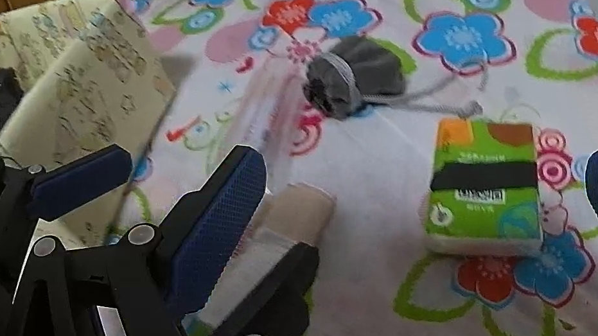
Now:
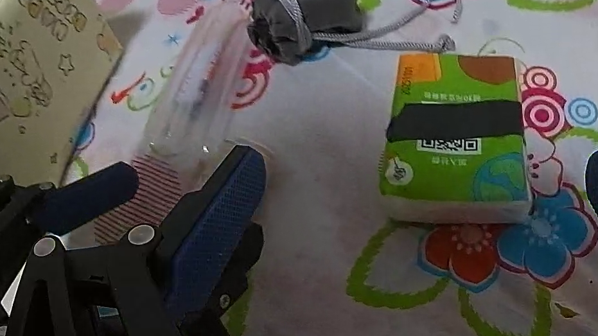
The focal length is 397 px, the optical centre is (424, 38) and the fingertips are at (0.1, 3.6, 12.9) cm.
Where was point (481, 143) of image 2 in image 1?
[505, 194]
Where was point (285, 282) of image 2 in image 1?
[342, 301]
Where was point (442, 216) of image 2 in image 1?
[472, 249]
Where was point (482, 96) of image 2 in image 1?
[506, 156]
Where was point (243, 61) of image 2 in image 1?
[298, 114]
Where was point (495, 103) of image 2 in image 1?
[516, 163]
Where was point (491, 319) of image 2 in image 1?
[508, 330]
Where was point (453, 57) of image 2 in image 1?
[483, 123]
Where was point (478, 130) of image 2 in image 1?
[502, 183]
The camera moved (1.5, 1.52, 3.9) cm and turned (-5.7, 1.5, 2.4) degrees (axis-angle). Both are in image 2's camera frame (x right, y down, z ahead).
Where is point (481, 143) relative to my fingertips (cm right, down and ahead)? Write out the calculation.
In image 1: (505, 194)
Lens distortion: too large to triangulate
Depth by eye ≈ 14.1 cm
Right of the camera ≈ 2.1 cm
Down from the camera ≈ 3.9 cm
From the fingertips = (right, down, depth) - fingertips = (2.1, 3.9, 14.1) - (0.1, 3.6, 12.9) = (2.0, 0.3, 1.2) cm
Between the fingers? maybe
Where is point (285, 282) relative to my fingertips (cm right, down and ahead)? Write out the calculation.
In image 1: (342, 301)
Lens distortion: too large to triangulate
Depth by eye ≈ 12.2 cm
Right of the camera ≈ -5.2 cm
Down from the camera ≈ 9.2 cm
From the fingertips = (right, down, depth) - fingertips = (-5.2, 9.2, 12.2) - (0.1, 3.6, 12.9) = (-5.3, 5.6, -0.7) cm
Between the fingers? no
